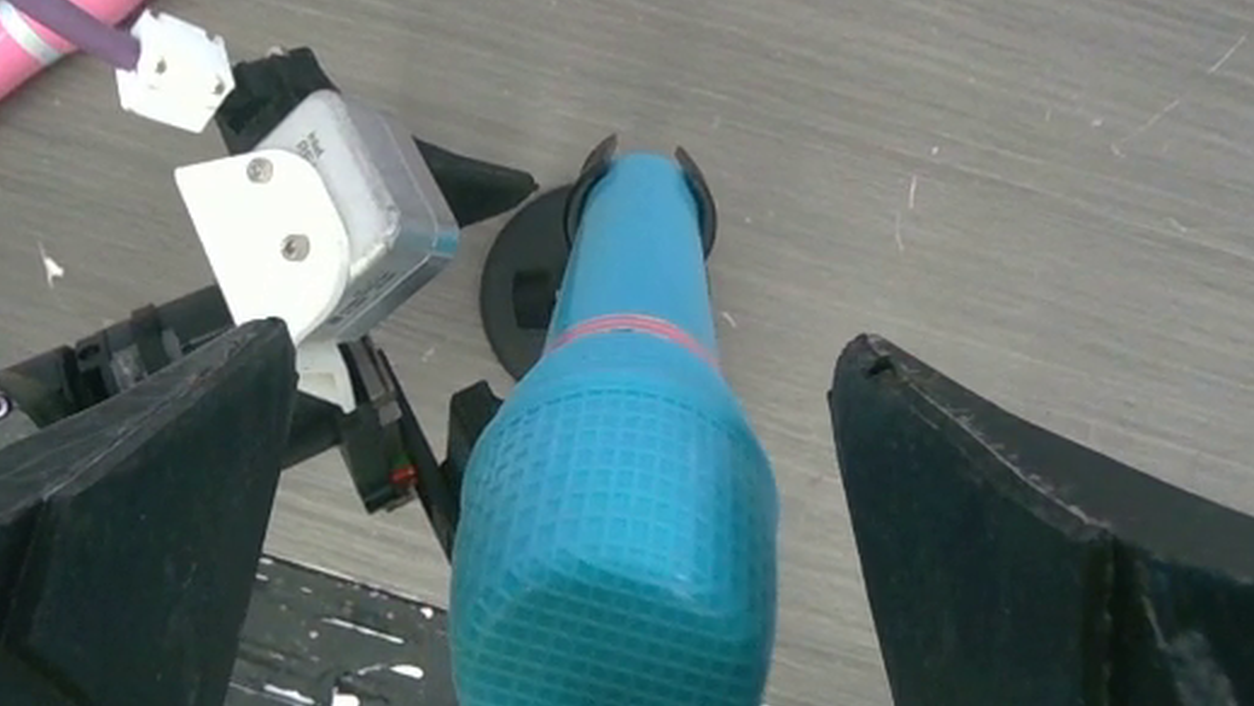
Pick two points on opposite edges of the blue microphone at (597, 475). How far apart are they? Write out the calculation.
Actual size ≈ 3.9 cm
Edges: (466, 472), (772, 480)
Size in pixels = √((772 − 466)² + (480 − 472)²) = 306 px
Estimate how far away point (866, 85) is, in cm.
53.3
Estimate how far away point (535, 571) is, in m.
0.113
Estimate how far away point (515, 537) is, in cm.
11.7
